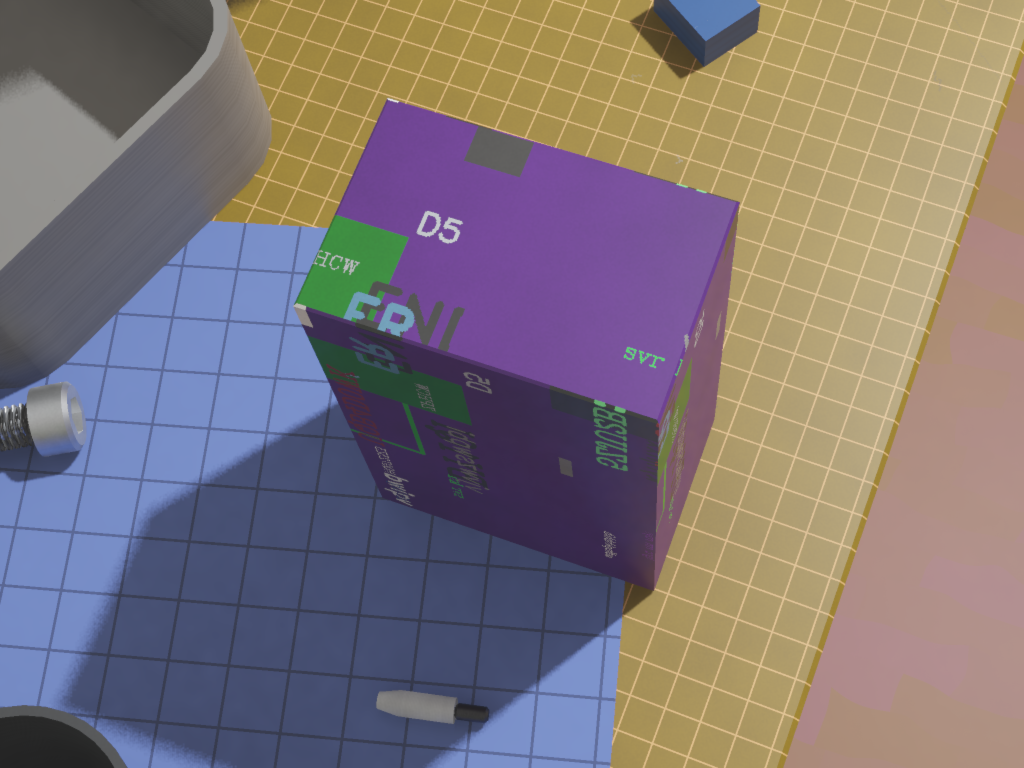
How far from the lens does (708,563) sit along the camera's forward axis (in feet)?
1.88

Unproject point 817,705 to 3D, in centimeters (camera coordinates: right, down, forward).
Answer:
(22.6, 23.8, 125.2)

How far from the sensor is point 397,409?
485 millimetres

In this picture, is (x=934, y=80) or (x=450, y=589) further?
(x=934, y=80)

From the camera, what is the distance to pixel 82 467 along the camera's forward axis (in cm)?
60.0

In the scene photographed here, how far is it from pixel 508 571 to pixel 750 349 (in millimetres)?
117

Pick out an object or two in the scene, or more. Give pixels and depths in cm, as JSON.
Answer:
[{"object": "box", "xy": [524, 336], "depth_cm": 42.7}]

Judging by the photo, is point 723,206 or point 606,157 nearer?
point 723,206

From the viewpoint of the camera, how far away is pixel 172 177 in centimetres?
59.4

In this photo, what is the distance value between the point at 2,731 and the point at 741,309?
286 mm

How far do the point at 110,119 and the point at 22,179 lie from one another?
40 millimetres

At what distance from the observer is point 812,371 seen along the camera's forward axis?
595 mm

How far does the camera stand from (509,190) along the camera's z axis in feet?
1.45

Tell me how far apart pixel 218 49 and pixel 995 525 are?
2.910ft

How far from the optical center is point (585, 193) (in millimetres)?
441

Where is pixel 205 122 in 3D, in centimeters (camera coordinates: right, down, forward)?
(-10.7, -9.1, 58.8)

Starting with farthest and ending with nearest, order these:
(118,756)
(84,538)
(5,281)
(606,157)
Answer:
(606,157), (84,538), (5,281), (118,756)

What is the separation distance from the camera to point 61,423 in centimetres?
58.2
